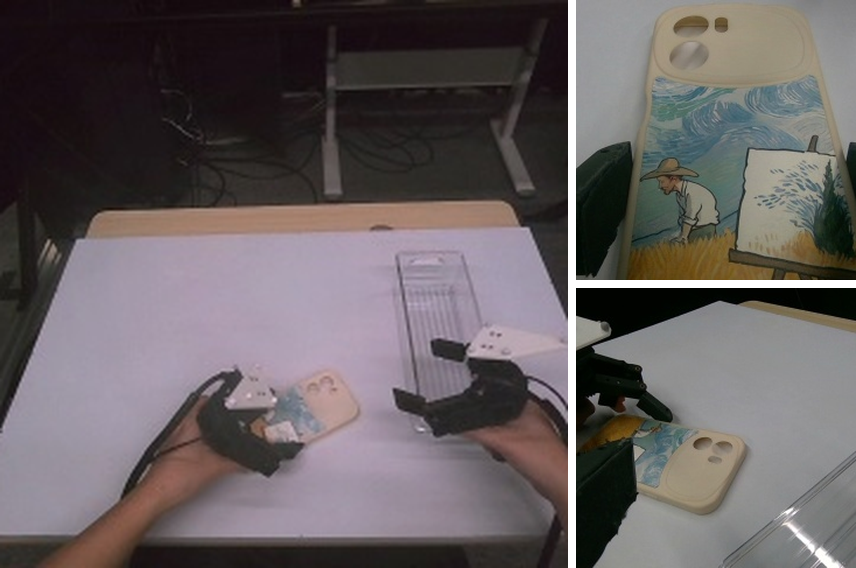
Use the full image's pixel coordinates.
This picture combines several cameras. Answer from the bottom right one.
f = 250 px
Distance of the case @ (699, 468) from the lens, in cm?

22.0 cm

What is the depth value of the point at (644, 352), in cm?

45.6 cm

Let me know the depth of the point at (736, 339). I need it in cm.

42.3 cm

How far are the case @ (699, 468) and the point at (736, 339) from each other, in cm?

27.7 cm

